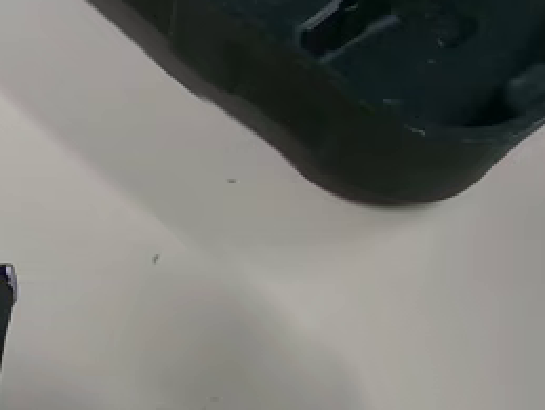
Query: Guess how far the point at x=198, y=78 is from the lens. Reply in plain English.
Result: The point at x=198, y=78 appears at a camera distance of 188mm.
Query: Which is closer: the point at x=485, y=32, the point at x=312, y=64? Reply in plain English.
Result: In this photo, of the point at x=485, y=32 and the point at x=312, y=64, the one closer to the camera is the point at x=312, y=64.
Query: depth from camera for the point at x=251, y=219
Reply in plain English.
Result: Relative to the camera, the point at x=251, y=219 sits at a depth of 170mm.
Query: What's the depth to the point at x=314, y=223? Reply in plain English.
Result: From the lens, the point at x=314, y=223 is about 174mm away.
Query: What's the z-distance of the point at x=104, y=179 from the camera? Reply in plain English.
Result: The camera's distance to the point at x=104, y=179 comes out to 165mm.
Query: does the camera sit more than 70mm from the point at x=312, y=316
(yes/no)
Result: Yes.
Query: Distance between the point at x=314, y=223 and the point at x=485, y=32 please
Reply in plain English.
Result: The real-world distance between the point at x=314, y=223 and the point at x=485, y=32 is approximately 77mm.
